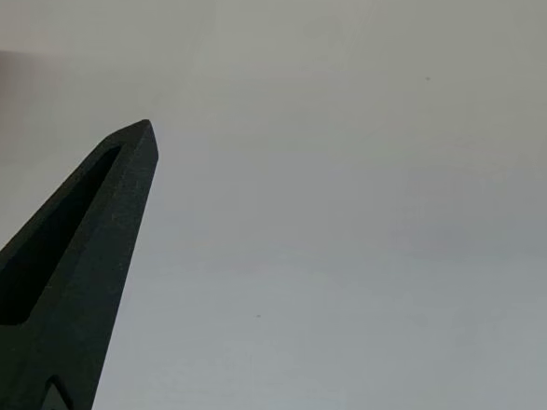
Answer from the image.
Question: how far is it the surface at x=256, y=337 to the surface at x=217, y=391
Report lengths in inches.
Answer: 1.4

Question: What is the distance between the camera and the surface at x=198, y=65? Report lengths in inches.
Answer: 20.2

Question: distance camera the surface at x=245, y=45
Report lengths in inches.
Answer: 21.1

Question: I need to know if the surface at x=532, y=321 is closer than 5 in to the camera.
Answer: no

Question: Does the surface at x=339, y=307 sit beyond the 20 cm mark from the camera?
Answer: yes

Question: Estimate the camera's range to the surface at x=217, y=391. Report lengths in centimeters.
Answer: 31.6

